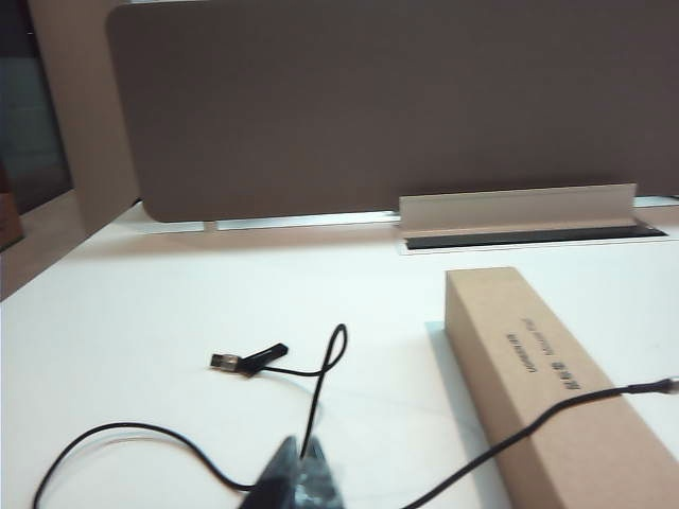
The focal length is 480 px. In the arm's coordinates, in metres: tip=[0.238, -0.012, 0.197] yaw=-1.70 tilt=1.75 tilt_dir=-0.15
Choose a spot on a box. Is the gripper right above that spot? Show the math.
Box: at (595, 456)
Where the gripper would land: below the picture
Gap right in the picture: about 0.125 m
Gap up in the picture: about 0.119 m
Picture right, in the arm's axes = (cos(yaw), sin(yaw)) = (cos(-1.70), sin(-1.70)) = (-0.129, -0.992)
Picture up, in the arm's axes = (-sin(yaw), cos(yaw)) = (0.992, -0.129)
Move = gap right * picture right + gap up * picture up = 0.125 * (-0.129, -0.992) + 0.119 * (0.992, -0.129) = (0.102, -0.139) m
New position = tip + move = (0.238, -0.012) + (0.102, -0.139) = (0.340, -0.151) m
Distance to move = sqrt(0.102^2 + (-0.139)^2) = 0.172 m
Lined up (within 0.02 m)? 0.172 >= 0.02, so no
